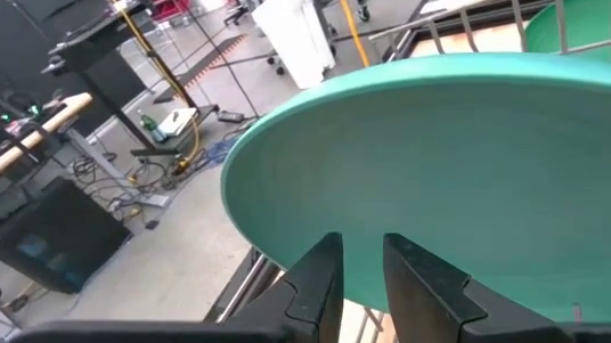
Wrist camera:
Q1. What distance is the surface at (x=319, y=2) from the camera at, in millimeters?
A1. 2825 millimeters

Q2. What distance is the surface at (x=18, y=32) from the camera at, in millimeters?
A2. 2360 millimeters

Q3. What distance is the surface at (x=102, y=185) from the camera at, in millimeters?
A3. 2611 millimeters

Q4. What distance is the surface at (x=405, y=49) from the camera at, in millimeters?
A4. 694 millimeters

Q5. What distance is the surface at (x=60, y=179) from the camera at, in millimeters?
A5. 2145 millimeters

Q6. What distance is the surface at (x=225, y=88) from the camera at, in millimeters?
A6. 3505 millimeters

